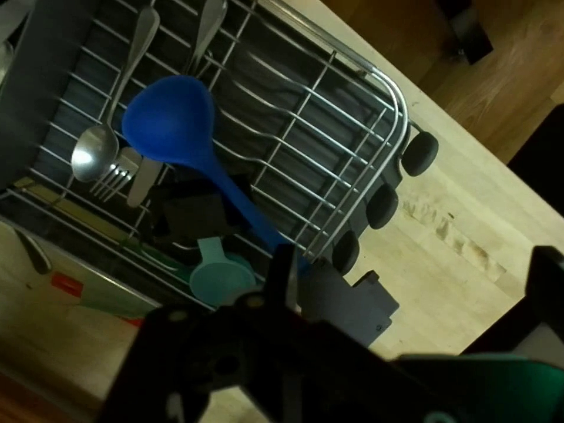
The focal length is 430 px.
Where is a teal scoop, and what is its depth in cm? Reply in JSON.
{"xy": [222, 282], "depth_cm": 47.5}
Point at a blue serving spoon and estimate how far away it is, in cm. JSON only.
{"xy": [175, 121], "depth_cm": 38.6}
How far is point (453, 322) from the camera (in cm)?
57.5
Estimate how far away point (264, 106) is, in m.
0.454
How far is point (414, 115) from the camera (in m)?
0.493
